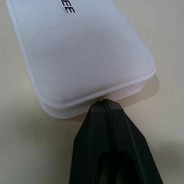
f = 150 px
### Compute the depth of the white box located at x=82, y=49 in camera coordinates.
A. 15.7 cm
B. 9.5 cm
B. 9.5 cm

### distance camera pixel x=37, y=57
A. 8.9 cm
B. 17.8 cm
A. 8.9 cm

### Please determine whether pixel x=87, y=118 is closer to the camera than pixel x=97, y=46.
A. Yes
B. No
A. Yes

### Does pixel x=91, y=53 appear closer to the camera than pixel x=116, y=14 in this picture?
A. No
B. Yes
B. Yes

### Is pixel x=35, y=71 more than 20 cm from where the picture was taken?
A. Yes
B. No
B. No

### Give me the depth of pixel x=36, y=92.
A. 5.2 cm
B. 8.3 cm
B. 8.3 cm

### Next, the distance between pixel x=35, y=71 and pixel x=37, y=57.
0.9 cm

